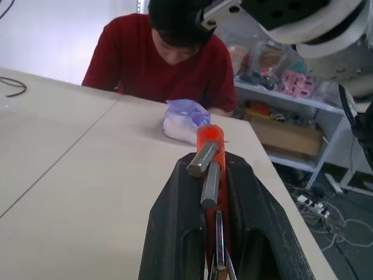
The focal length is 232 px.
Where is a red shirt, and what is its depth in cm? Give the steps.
Pixel: (160, 59)
Endpoints: (96, 45), (233, 76)
Size in the image = √((233 − 96)² + (76 − 45)²) = 140 px
Real size ≈ 50.0 cm
Distance from the camera = focal length × real size / size in the image = 232 × 50.0 / 140 = 82.9 cm
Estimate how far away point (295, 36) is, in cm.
14.2
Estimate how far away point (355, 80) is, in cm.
19.3
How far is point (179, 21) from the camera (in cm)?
16.0
